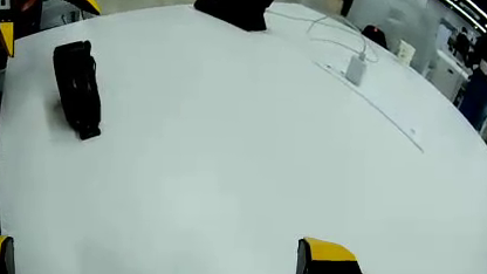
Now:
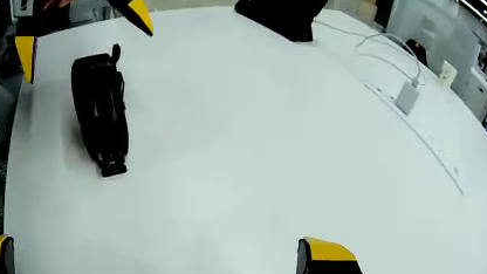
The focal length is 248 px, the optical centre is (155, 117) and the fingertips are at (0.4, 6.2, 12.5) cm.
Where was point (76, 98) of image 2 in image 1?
[57, 74]
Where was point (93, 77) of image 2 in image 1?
[72, 59]
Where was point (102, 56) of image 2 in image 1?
[78, 43]
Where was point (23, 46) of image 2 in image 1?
[6, 30]
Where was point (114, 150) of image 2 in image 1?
[89, 117]
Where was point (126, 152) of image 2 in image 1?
[99, 121]
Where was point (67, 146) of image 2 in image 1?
[49, 119]
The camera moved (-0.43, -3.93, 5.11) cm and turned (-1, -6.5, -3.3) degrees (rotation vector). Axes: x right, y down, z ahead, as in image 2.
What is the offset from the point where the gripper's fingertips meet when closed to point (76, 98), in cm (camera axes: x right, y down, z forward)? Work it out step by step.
In image 1: (57, 74)
Lens distortion: too large to triangulate
Estimated depth ≈ 24.2 cm
Right of the camera ≈ -8.0 cm
Down from the camera ≈ -1.9 cm
From the fingertips = (right, down, depth) - fingertips = (-8.0, -1.9, 24.2) - (0.4, 6.2, 12.5) = (-8.4, -8.1, 11.7) cm
If I closed now, would that point be between the fingertips? no
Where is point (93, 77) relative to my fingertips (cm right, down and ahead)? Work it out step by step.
In image 1: (72, 59)
Lens distortion: too large to triangulate
Estimated depth ≈ 22.8 cm
Right of the camera ≈ -5.9 cm
Down from the camera ≈ -3.8 cm
From the fingertips = (right, down, depth) - fingertips = (-5.9, -3.8, 22.8) - (0.4, 6.2, 12.5) = (-6.3, -10.0, 10.3) cm
If I closed now, would that point be between the fingertips? no
